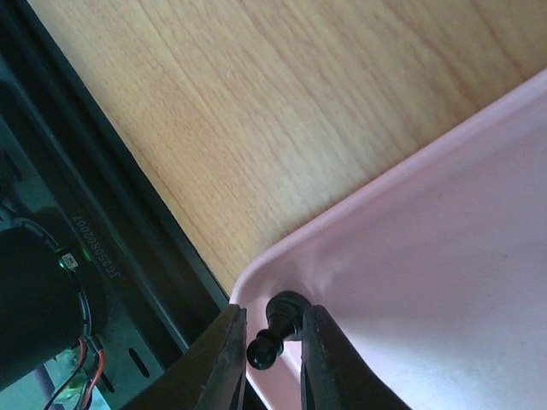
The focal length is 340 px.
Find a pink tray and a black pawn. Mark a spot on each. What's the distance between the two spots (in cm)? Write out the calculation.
Pink tray: pixel (426, 264), depth ≈ 8.1 cm
Black pawn: pixel (285, 307), depth ≈ 9.9 cm
Offset across the image ≈ 3.7 cm
Depth offset = 9.9 − 8.1 = 1.8 cm
Distance = √(offset across the image² + depth offset²) = √(3.7² + 1.8²) = 4.1 cm
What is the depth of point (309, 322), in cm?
8.1
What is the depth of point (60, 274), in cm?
14.3
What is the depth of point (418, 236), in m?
0.080
